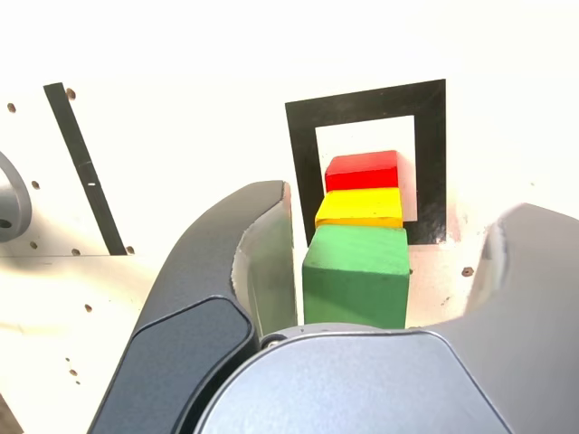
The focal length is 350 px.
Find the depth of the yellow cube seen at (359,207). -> about 17.4 centimetres
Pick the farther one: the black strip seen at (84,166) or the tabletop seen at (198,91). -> the black strip
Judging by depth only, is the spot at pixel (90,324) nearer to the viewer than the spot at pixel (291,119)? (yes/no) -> no
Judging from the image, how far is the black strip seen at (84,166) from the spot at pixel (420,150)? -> about 26.2 centimetres
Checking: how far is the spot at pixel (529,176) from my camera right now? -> about 20.9 centimetres
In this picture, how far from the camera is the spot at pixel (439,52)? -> about 19.6 centimetres
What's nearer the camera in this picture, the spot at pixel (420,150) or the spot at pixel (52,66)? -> the spot at pixel (420,150)
